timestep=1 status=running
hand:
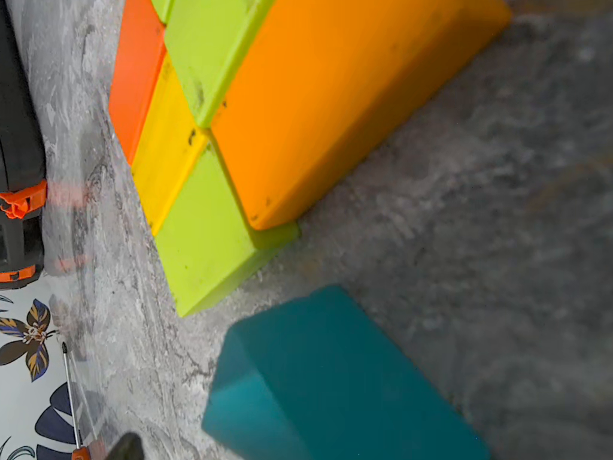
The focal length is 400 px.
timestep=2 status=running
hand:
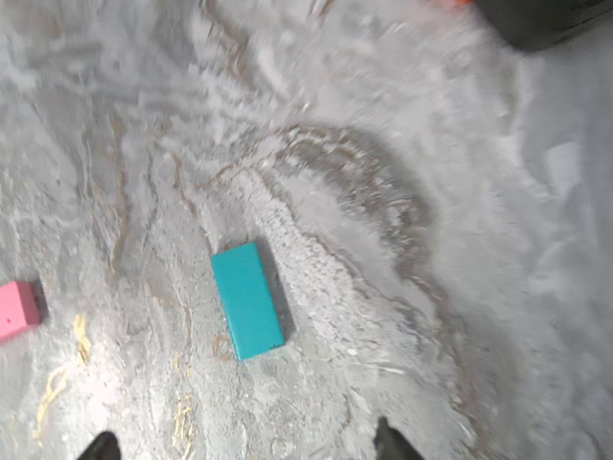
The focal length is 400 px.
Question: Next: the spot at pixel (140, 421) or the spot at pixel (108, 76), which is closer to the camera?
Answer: spot at pixel (140, 421)

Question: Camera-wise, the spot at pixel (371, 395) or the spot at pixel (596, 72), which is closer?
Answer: spot at pixel (371, 395)

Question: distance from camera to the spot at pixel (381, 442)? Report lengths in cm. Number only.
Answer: 10.0

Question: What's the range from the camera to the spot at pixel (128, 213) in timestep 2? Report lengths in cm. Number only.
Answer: 25.2

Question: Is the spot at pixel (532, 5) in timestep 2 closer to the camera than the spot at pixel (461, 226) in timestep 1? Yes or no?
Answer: no

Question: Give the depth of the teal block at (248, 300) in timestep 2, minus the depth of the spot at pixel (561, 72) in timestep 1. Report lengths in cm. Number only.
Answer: 17.7

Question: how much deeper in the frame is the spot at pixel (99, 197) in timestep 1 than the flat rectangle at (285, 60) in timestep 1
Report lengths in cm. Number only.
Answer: 16.4

